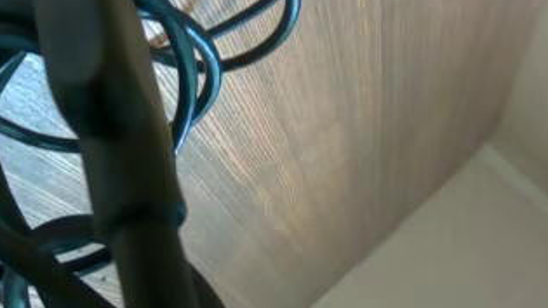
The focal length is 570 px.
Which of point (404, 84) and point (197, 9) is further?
point (404, 84)

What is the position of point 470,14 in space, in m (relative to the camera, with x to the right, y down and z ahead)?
(0.176, -0.124, 0.530)

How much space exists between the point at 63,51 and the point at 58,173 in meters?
0.224

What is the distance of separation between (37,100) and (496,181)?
0.907m

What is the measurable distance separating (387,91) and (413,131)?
5.95 inches

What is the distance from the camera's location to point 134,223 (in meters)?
0.068

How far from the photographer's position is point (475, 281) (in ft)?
3.107

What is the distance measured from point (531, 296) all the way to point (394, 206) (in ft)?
0.966

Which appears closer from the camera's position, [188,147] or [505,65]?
[188,147]

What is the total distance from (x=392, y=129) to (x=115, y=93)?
545mm

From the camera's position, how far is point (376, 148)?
24.05 inches

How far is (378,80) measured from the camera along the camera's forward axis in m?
0.489

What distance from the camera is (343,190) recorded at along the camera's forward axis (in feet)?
2.095

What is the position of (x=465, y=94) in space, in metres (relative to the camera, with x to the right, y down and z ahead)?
(0.229, -0.070, 0.698)

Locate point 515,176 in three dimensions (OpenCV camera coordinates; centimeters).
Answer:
(41.9, 4.1, 99.8)

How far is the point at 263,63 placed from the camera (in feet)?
1.152

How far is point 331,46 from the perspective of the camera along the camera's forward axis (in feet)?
1.294

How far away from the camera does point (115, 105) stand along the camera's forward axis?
75mm

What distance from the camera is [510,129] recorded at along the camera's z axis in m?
0.923

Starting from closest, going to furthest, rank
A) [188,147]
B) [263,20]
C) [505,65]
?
[263,20]
[188,147]
[505,65]

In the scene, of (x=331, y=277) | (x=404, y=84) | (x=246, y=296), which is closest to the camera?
(x=404, y=84)

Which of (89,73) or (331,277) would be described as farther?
(331,277)

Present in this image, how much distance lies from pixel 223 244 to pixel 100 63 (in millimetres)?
438
